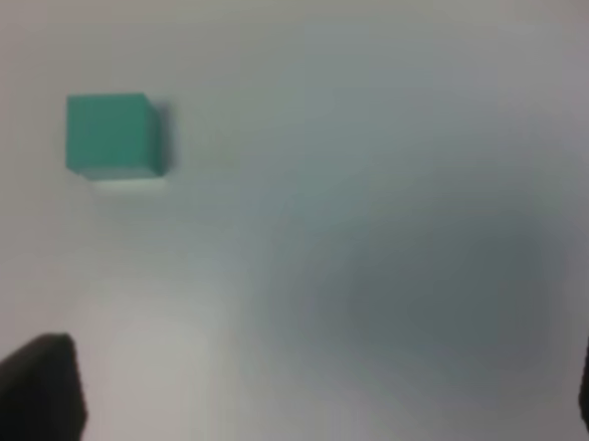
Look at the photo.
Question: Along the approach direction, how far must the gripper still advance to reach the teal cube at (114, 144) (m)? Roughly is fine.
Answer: 0.23 metres

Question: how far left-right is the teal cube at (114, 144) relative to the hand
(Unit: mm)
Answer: Left by 102 millimetres

